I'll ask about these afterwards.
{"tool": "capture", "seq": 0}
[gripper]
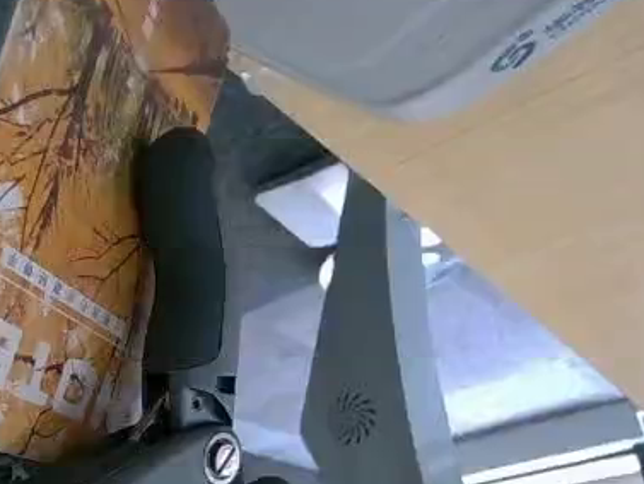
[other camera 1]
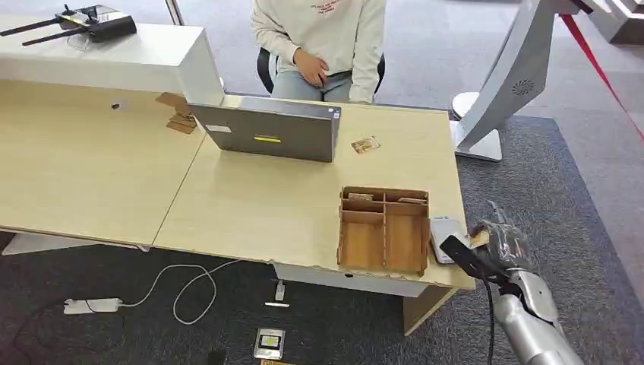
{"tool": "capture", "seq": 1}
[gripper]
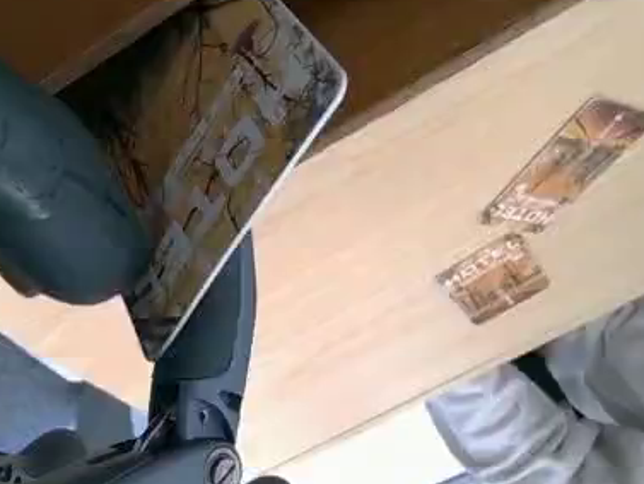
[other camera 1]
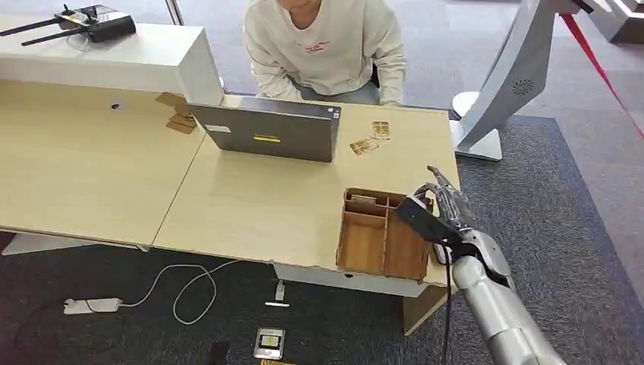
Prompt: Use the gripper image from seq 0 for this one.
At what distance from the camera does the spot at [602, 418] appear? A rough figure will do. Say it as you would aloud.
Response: three hundred fifty-one centimetres

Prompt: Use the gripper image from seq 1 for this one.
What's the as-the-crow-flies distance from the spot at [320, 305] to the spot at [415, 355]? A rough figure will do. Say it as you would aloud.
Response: thirteen centimetres

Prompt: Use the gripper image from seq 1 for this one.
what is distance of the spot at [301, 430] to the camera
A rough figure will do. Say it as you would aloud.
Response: fifty-nine centimetres

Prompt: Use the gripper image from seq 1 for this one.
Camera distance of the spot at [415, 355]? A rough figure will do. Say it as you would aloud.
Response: fifty-five centimetres

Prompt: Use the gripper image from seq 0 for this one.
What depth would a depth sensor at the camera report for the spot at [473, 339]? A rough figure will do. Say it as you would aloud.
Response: two hundred sixty-three centimetres

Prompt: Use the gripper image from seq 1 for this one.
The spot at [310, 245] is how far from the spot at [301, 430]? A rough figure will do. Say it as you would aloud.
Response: twenty-four centimetres

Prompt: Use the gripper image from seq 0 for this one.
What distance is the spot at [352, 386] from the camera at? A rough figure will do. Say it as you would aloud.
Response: one hundred thirty-three centimetres

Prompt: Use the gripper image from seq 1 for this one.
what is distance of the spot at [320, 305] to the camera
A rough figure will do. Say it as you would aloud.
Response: forty-five centimetres

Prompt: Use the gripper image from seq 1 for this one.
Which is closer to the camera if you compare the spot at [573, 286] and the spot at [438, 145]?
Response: the spot at [438, 145]

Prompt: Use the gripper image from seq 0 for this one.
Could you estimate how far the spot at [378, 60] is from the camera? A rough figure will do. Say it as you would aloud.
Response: sixteen centimetres

